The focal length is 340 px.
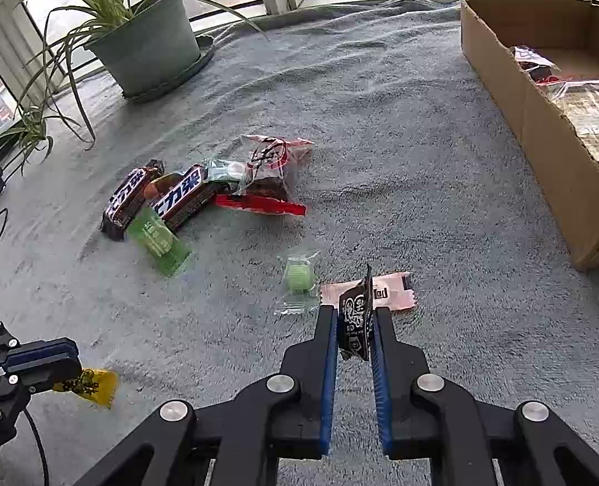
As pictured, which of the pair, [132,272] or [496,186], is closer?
[496,186]

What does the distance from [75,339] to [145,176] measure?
149mm

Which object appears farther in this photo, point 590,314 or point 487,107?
point 487,107

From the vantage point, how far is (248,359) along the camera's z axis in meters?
0.180

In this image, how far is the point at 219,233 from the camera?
0.769 ft

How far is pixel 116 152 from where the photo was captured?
0.353 m

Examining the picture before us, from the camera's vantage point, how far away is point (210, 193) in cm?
24.5

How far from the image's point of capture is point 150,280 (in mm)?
233

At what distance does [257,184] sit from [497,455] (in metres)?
0.186

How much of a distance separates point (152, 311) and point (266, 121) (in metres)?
0.182

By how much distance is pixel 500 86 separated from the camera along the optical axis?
0.199 metres

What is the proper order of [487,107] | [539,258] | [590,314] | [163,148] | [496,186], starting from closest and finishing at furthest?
1. [590,314]
2. [539,258]
3. [496,186]
4. [487,107]
5. [163,148]

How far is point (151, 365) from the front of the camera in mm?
195

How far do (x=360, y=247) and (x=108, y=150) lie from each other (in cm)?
34.0

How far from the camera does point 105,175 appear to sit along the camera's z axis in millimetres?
334

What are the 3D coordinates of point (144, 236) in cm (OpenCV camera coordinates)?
(-11.2, -0.4, 22.9)

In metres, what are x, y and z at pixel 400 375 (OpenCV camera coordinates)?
(0.025, 0.035, 0.082)
